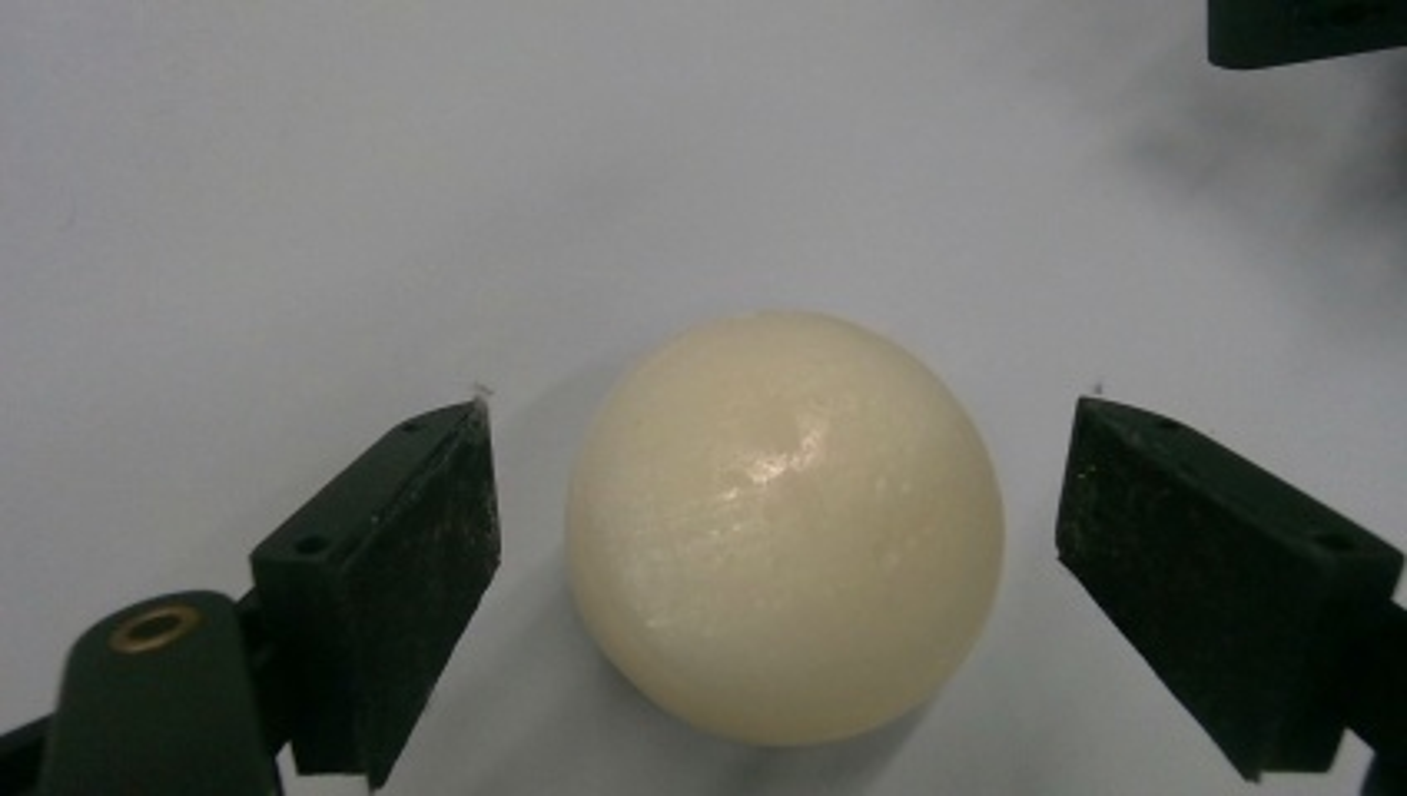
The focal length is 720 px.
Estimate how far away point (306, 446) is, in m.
0.139
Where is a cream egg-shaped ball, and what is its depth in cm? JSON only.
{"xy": [784, 505], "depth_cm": 10.1}
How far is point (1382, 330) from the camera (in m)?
0.167
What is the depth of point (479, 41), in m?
0.195
